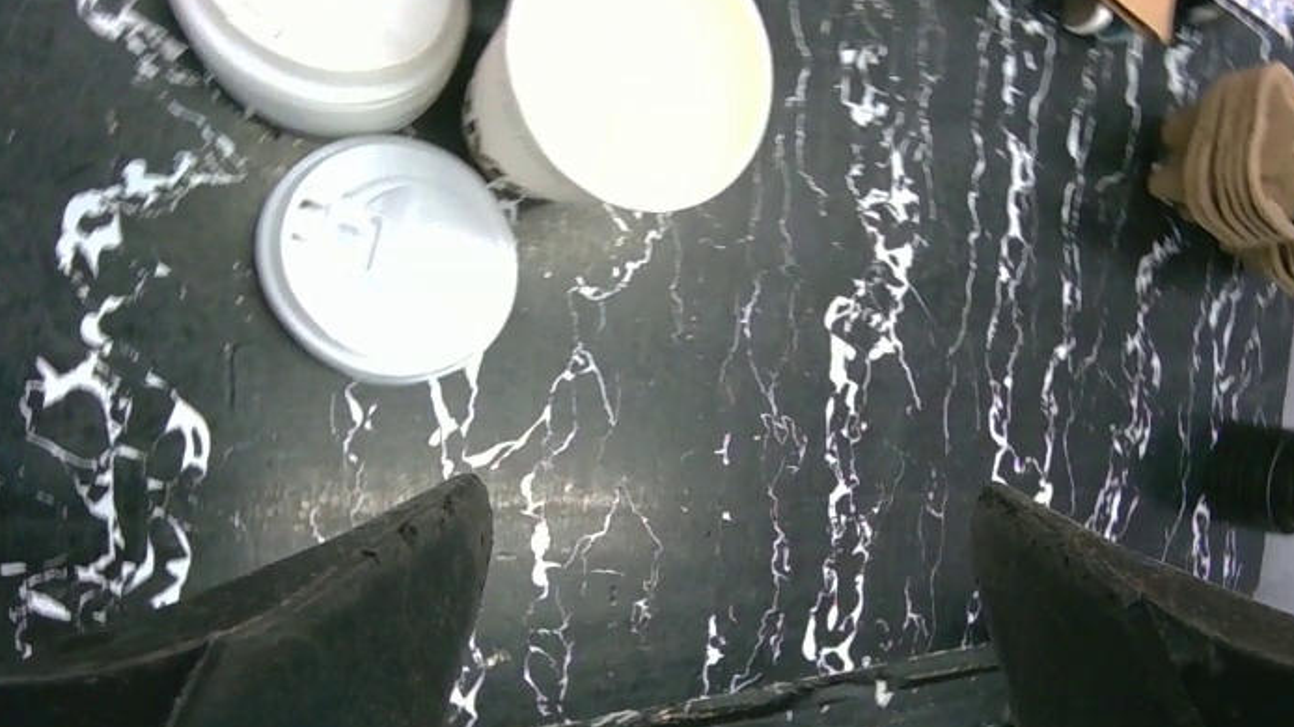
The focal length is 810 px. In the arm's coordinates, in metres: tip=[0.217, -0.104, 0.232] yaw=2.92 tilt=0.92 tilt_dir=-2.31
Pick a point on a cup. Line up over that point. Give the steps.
Cup: pixel (618, 66)
Going straight down, the gripper lands at: (440, 382)
Error right in the picture: about 0.027 m
Error up in the picture: about 0.103 m
Picture right, in the arm's axes = (cos(yaw), sin(yaw)) = (cos(2.92), sin(2.92)) = (-0.976, 0.220)
Picture up, in the arm's axes = (-sin(yaw), cos(yaw)) = (-0.220, -0.976)
Move = error right * picture right + error up * picture up = 0.027 * (-0.976, 0.220) + 0.103 * (-0.220, -0.976) = (-0.049, -0.095) m
Goal = tip + move = (0.217, -0.104) + (-0.049, -0.095) = (0.168, -0.199) m
Length of the move = sqrt((-0.049)^2 + (-0.095)^2) = 0.107 m
Already lined up (within 0.02 m)? 0.107 >= 0.02, so no
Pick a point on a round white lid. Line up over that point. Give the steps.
Round white lid: pixel (388, 256)
Going straight down, the gripper lands at: (440, 382)
Error right in the picture: about -0.023 m
Error up in the picture: about 0.049 m
Picture right, in the arm's axes = (cos(yaw), sin(yaw)) = (cos(2.92), sin(2.92)) = (-0.976, 0.220)
Picture up, in the arm's axes = (-sin(yaw), cos(yaw)) = (-0.220, -0.976)
Move = error right * picture right + error up * picture up = -0.023 * (-0.976, 0.220) + 0.049 * (-0.220, -0.976) = (0.012, -0.053) m
Goal = tip + move = (0.217, -0.104) + (0.012, -0.053) = (0.229, -0.157) m
Length of the move = sqrt(0.012^2 + (-0.053)^2) = 0.054 m
Already lined up (within 0.02 m)? 0.054 >= 0.02, so no
